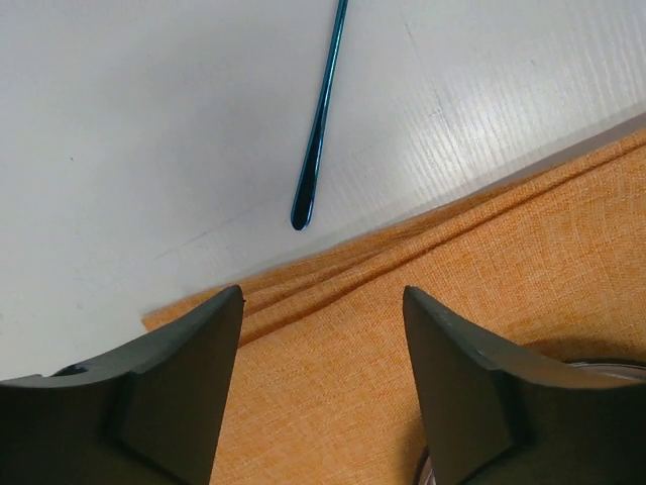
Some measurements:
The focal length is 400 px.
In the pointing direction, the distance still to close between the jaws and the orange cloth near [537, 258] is 52 mm.
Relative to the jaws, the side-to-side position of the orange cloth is 118 mm to the right.
